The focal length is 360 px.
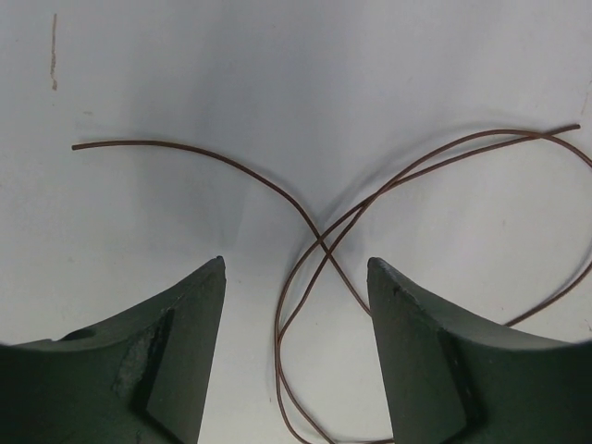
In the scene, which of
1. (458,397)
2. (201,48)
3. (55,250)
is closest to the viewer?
(458,397)

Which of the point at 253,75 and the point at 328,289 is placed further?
the point at 328,289

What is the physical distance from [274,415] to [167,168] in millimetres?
135

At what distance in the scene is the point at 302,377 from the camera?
0.176 m

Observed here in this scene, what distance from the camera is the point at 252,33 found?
0.128m

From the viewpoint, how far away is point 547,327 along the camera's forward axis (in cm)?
17.2

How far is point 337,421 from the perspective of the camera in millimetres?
186

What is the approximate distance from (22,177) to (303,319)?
0.430ft

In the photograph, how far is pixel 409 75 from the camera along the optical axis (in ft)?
0.439

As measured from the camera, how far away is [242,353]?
17.0 cm

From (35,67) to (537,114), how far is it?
0.625 feet

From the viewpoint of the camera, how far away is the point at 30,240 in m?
0.149

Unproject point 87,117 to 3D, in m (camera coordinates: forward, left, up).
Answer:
(0.135, 0.080, 0.038)

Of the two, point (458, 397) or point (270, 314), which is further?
point (270, 314)

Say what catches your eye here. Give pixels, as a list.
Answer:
- cable (320, 242)

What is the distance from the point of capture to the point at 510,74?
0.135 m

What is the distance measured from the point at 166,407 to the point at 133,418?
0.056 feet

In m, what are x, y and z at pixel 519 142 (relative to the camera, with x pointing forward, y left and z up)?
(0.143, -0.089, 0.030)
